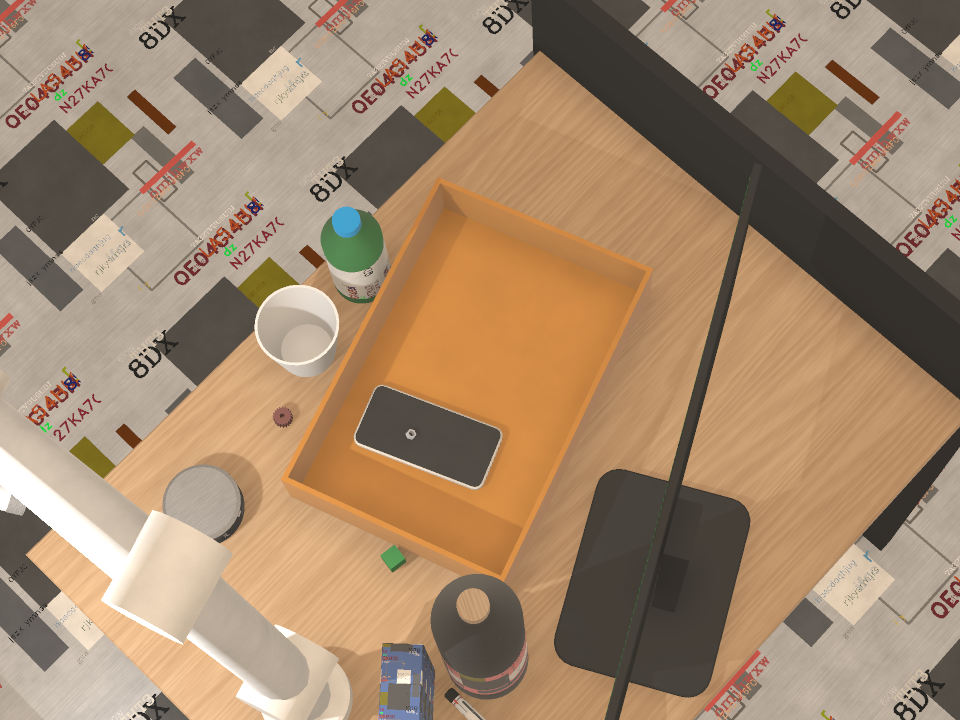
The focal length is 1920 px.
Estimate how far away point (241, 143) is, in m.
3.001
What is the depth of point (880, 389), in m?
2.107
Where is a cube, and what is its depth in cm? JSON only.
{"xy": [393, 558], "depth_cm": 205.4}
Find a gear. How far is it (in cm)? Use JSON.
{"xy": [279, 416], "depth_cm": 211.6}
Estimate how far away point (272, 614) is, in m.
2.061
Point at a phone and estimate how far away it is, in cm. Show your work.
Location: (435, 439)
Edge pixels: (364, 412), (492, 461)
Size in pixels = √((492 - 364)² + (461 - 412)²) = 137 px
True size ≈ 15.2 cm
Distance from the camera = focal length × true size / size in pixels = 1920 × 15.2 / 137 = 213.0 cm
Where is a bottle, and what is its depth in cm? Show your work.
Location: (355, 254)
Edge pixels: (327, 262), (385, 246)
Size in pixels = √((385 - 327)² + (262 - 246)²) = 60 px
True size ≈ 6.4 cm
Distance from the camera = focal length × true size / size in pixels = 1920 × 6.4 / 60 = 204.8 cm
